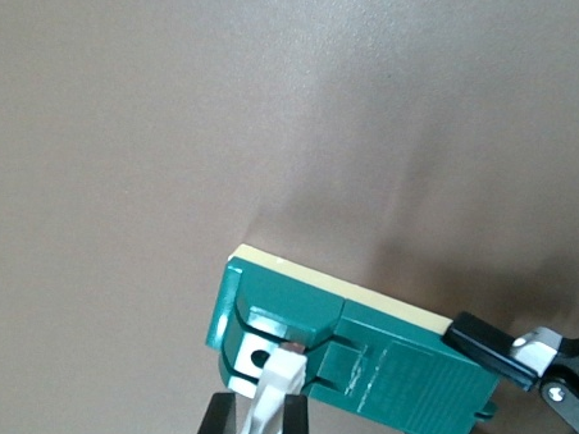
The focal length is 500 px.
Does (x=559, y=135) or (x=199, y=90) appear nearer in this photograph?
(x=559, y=135)

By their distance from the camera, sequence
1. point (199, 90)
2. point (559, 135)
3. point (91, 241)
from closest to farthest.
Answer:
point (559, 135)
point (199, 90)
point (91, 241)

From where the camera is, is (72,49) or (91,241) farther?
(91,241)

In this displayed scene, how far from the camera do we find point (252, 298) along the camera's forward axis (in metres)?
0.19

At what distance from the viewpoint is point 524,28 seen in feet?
0.60

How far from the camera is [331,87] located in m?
0.20

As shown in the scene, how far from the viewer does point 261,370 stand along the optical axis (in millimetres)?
189

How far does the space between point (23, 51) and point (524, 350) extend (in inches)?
9.69

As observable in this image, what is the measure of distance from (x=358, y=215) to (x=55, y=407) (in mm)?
206

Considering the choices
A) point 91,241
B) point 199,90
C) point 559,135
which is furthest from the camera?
point 91,241

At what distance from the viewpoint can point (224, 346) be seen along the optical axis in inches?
7.98

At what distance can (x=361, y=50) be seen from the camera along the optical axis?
0.646ft

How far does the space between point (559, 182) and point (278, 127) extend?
0.11 meters

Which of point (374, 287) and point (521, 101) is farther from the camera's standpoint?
point (374, 287)

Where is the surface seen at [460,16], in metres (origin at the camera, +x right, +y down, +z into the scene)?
(0.063, -0.074, 0.187)

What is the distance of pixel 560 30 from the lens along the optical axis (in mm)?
181

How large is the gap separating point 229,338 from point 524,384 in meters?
0.11

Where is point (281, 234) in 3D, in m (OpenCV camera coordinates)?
(-0.004, 0.008, 0.223)

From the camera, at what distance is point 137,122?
0.735ft

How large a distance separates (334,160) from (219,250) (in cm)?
6.8

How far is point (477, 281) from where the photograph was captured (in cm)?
20.9

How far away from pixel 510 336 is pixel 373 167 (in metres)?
0.09

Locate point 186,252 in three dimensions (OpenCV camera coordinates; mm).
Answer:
(-49, 17, 235)
